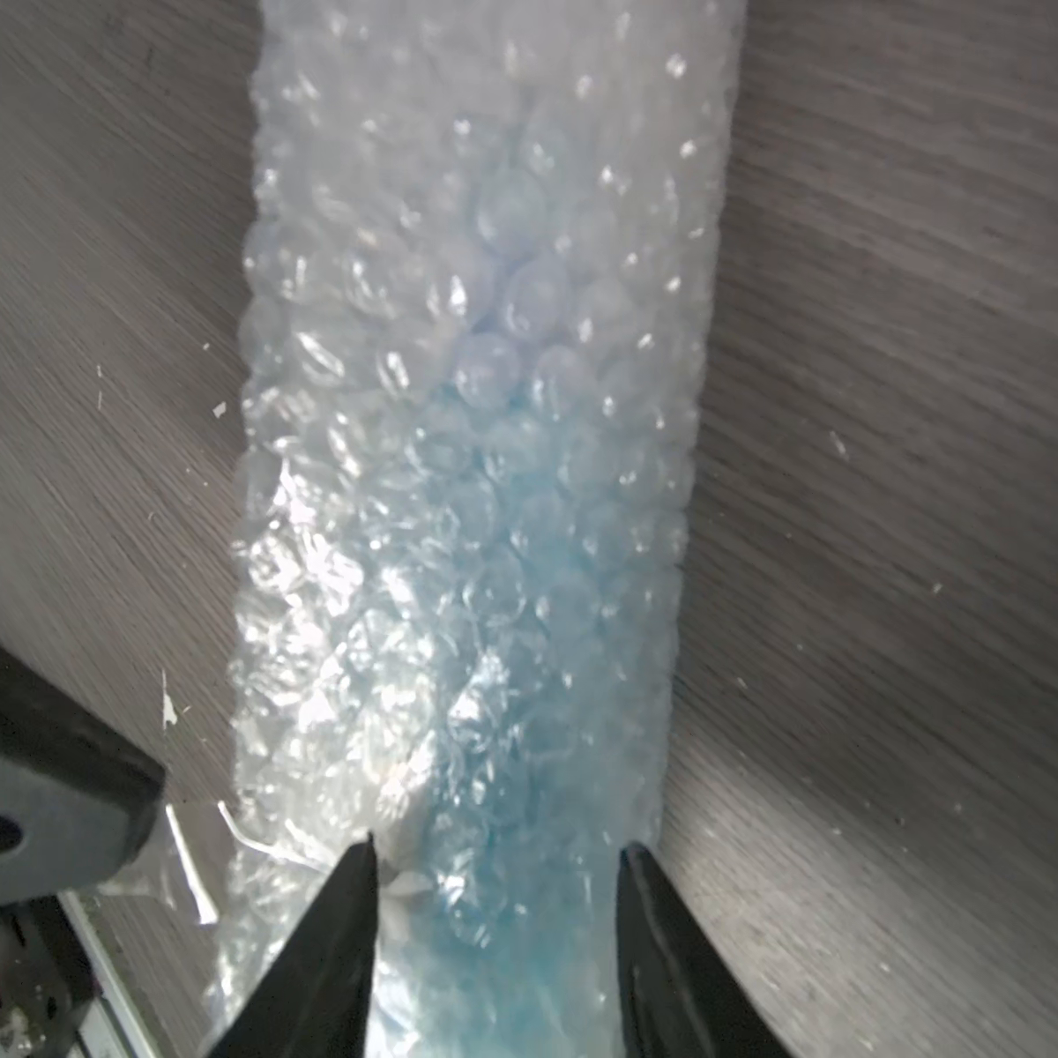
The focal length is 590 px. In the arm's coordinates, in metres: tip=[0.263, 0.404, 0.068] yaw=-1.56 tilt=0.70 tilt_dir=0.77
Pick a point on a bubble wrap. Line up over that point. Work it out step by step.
Bubble wrap: pixel (481, 244)
Spot straight below the gripper: (622, 768)
Error right in the picture ≈ 0.002 m
Error up in the picture ≈ 0.089 m
Picture right, in the arm's axes = (cos(yaw), sin(yaw)) = (cos(-1.56), sin(-1.56)) = (0.011, -1.000)
Picture up, in the arm's axes = (-sin(yaw), cos(yaw)) = (1.000, 0.011)
Move = error right · picture right + error up · picture up = 0.002 · (0.011, -1.000) + 0.089 · (1.000, 0.011) = (0.089, -0.001) m
Goal = tip + move = (0.263, 0.404) + (0.089, -0.001) = (0.352, 0.403) m
Distance to move = √(0.089² + (-0.001)²) = 0.089 m
Lined up before the move (within 0.02 m)? 0.089 ≥ 0.02, so no
